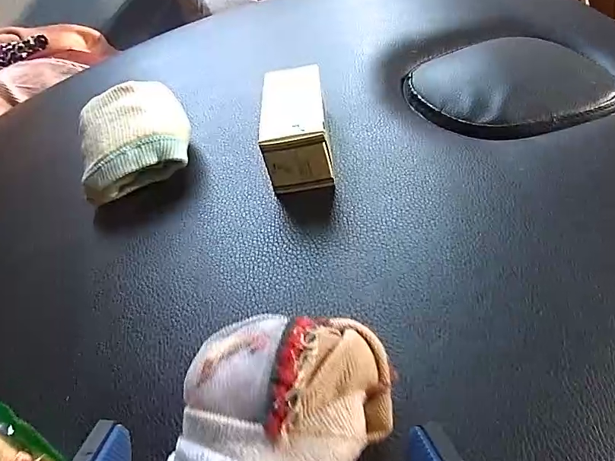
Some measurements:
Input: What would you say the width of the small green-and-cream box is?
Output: around 0.029 m
